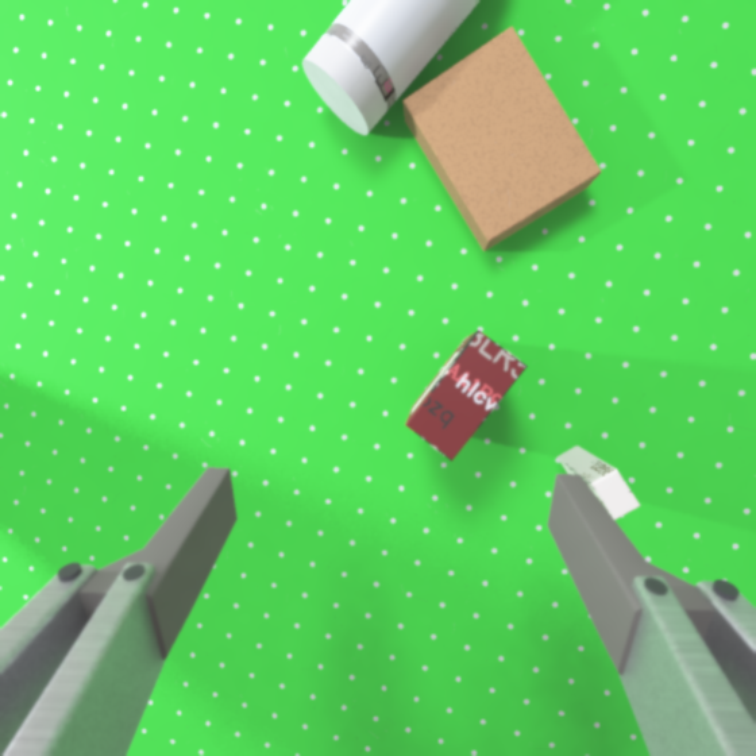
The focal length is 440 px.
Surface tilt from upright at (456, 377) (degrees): 90
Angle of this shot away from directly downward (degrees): 7
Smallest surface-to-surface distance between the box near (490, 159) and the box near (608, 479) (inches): 5.0
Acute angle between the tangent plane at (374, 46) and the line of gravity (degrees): 65
